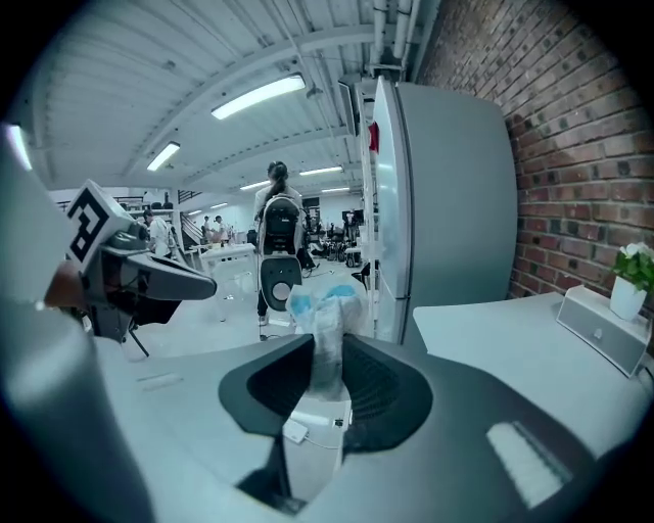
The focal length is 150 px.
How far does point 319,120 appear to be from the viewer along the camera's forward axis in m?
2.196

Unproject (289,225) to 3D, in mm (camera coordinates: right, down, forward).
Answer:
(-317, -260, 1166)

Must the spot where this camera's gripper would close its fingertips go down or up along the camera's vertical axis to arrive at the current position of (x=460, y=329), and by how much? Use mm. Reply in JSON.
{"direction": "down", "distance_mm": 95}

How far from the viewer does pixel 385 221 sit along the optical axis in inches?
26.28

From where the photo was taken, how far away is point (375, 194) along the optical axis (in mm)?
969

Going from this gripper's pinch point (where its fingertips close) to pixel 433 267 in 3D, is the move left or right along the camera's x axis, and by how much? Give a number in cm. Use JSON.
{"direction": "right", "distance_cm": 36.7}

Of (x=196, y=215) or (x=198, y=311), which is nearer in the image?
(x=198, y=311)

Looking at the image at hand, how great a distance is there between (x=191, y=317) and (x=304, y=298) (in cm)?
235.0

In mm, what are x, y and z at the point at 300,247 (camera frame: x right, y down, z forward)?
(-247, -91, 1274)

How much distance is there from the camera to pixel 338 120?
2.218 meters

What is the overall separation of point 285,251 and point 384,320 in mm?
883

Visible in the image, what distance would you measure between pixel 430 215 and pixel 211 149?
13.497 ft

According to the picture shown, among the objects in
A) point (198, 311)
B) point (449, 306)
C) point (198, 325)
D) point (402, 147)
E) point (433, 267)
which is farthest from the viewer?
point (198, 311)

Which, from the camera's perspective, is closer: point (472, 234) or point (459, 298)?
point (472, 234)

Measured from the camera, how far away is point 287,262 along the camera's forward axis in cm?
122.1

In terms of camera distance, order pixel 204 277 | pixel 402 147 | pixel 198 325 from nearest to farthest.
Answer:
pixel 204 277 < pixel 402 147 < pixel 198 325

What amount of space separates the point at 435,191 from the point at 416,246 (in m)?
0.195

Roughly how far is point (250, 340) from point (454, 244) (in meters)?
1.587

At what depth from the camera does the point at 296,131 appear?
249.2 cm

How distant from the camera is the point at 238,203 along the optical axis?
379.3cm

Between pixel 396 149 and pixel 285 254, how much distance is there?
1036 mm

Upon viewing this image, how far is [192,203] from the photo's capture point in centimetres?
369.1

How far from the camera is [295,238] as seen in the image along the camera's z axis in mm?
1201

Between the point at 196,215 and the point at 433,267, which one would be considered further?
the point at 196,215

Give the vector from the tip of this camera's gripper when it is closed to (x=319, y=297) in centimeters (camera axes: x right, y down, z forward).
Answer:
(-0.1, -2.4, 0.6)

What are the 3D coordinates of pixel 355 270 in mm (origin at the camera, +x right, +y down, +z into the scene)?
(511, 242, 3170)

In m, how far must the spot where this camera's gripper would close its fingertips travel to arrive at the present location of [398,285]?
0.482
